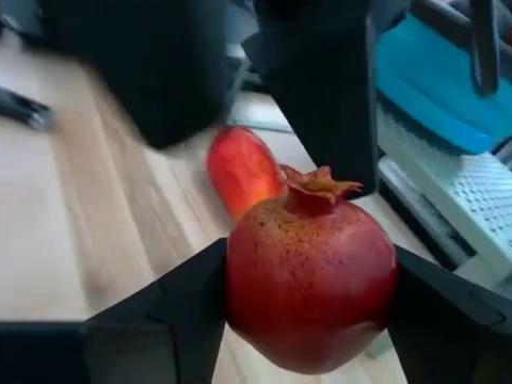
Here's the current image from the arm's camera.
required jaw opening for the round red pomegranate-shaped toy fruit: 1.7 inches
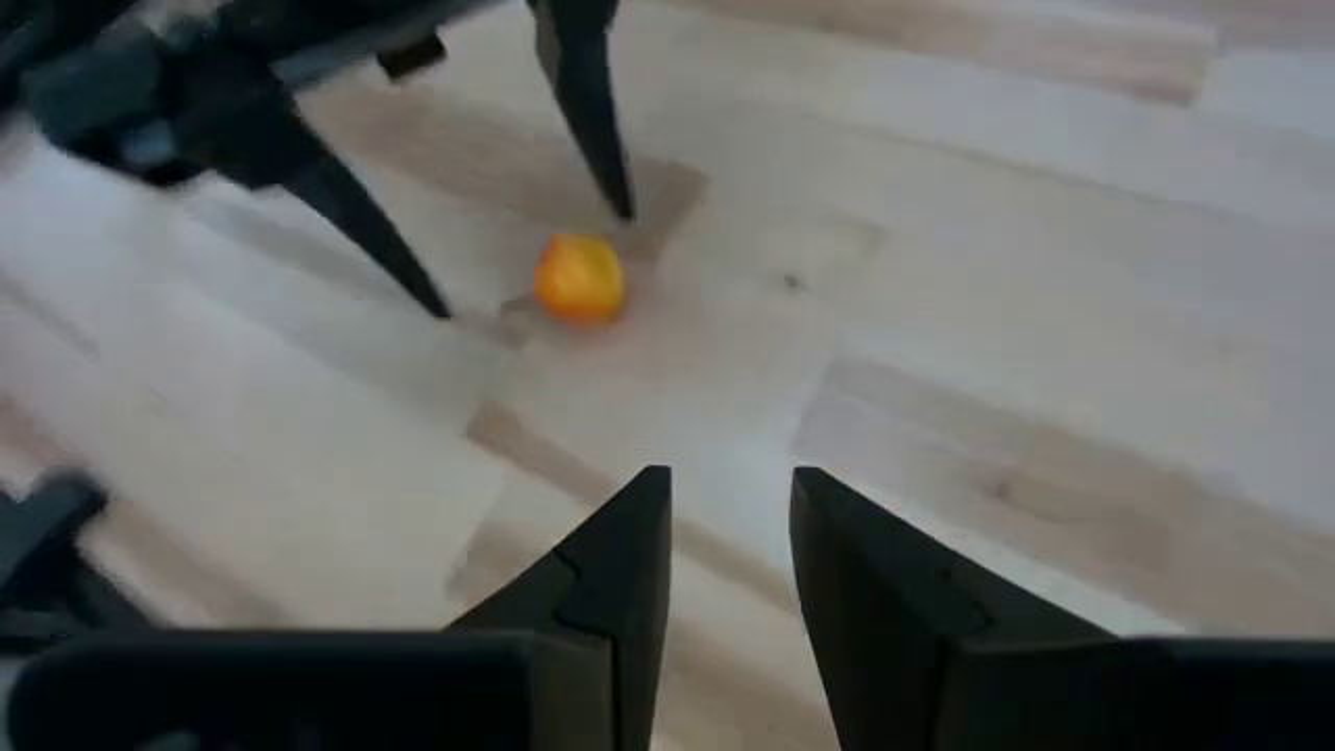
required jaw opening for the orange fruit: 1.2 inches
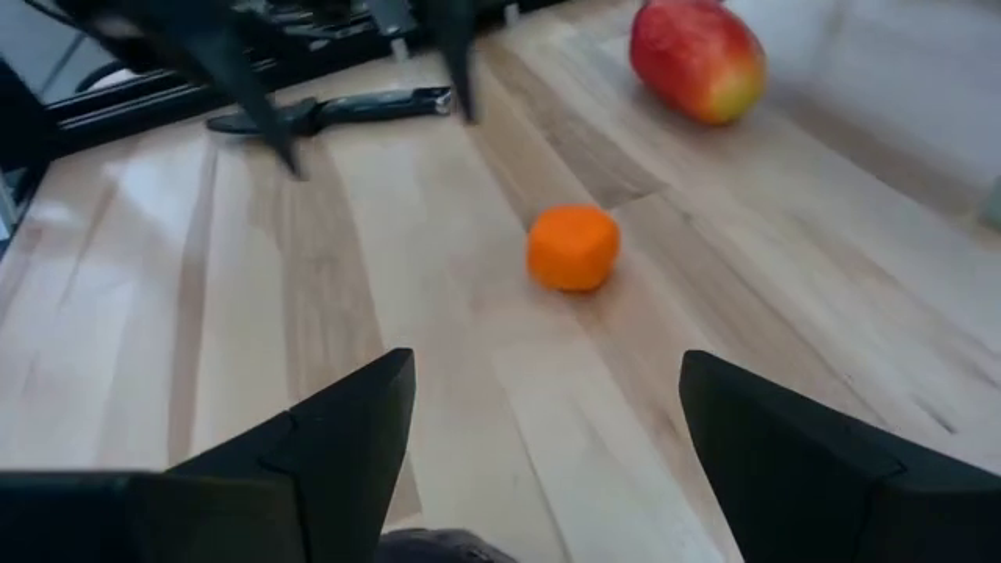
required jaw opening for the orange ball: 1.6 inches
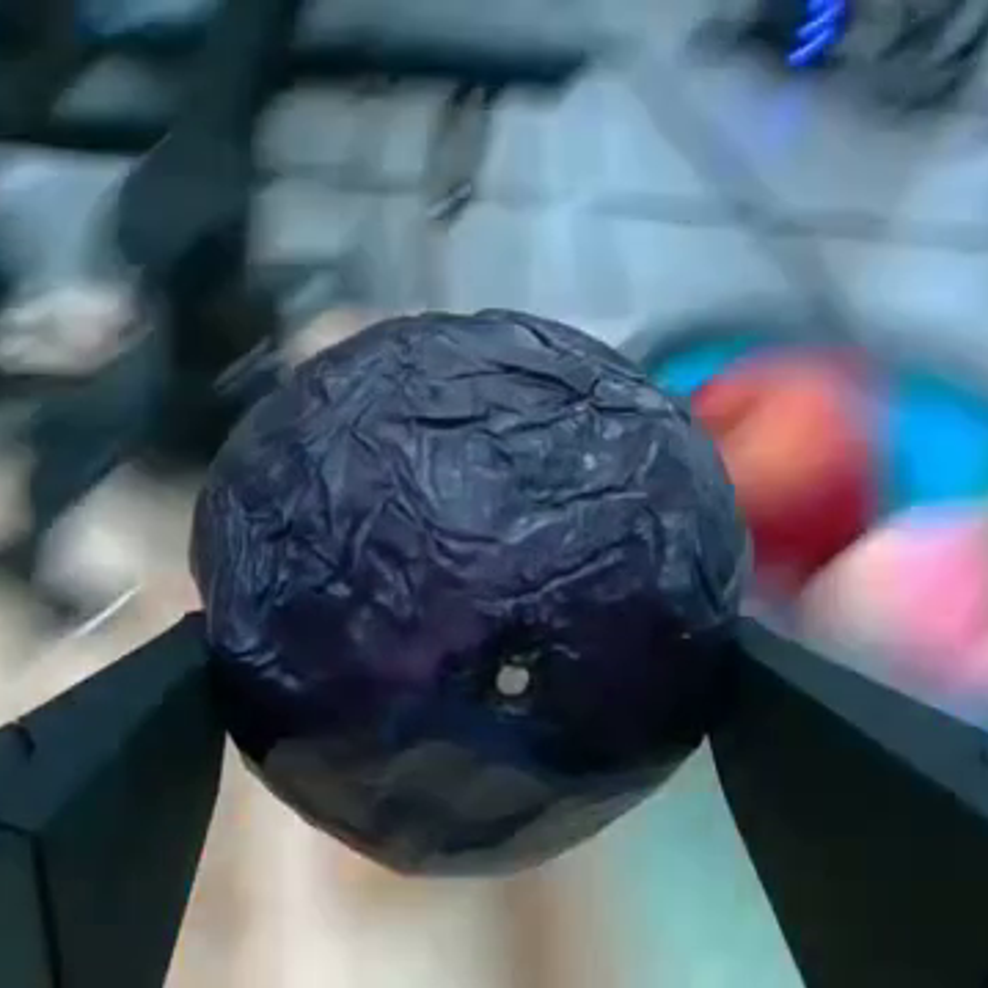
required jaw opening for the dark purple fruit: 2.2 inches
